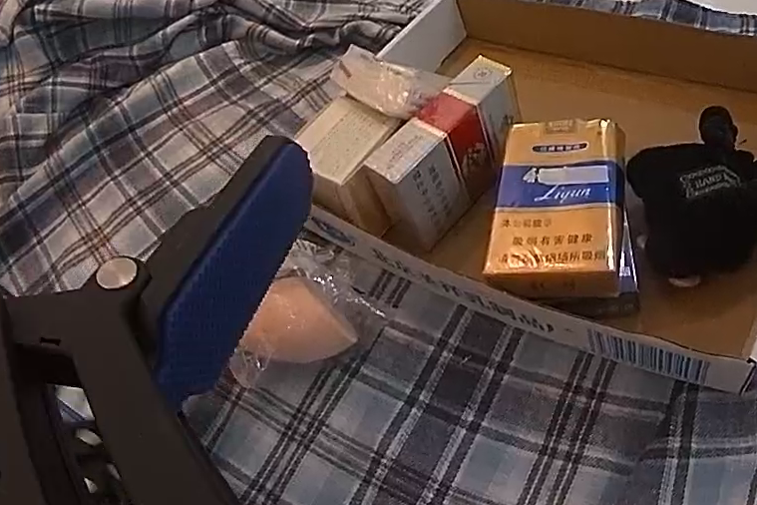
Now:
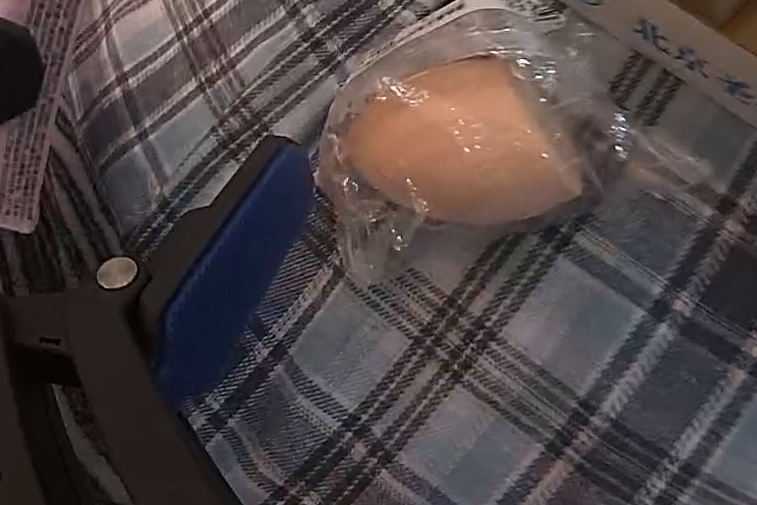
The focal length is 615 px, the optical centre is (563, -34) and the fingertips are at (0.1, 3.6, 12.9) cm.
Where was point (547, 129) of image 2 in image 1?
[330, 309]
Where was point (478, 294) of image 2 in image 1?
[312, 404]
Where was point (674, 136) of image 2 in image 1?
[408, 311]
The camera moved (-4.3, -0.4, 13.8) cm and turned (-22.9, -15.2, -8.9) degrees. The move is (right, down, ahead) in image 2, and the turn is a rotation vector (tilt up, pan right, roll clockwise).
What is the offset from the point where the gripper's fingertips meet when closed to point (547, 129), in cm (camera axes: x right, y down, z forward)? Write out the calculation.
Same point in image 1: (330, 309)
Lens distortion: too large to triangulate
Estimated depth ≈ 12.6 cm
Right of the camera = (x - centre x) × depth / focal length = (547 - 563) × 12.6 / 615 = -0.3 cm
Down from the camera = (y - centre y) × depth / focal length = (129 - (-34)) × 12.6 / 615 = 3.3 cm
Offset = (right, down, depth) - fingertips = (-0.3, 3.3, 12.6) - (0.1, 3.6, 12.9) = (-0.4, -0.3, -0.3) cm
Would closing now pinch that exact spot? yes
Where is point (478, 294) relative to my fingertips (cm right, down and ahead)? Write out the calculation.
Same point in image 1: (312, 404)
Lens distortion: too large to triangulate
Estimated depth ≈ 13.4 cm
Right of the camera ≈ -2.1 cm
Down from the camera ≈ 8.0 cm
Offset = (right, down, depth) - fingertips = (-2.1, 8.0, 13.4) - (0.1, 3.6, 12.9) = (-2.2, 4.4, 0.5) cm
Would closing now pinch that exact spot? no
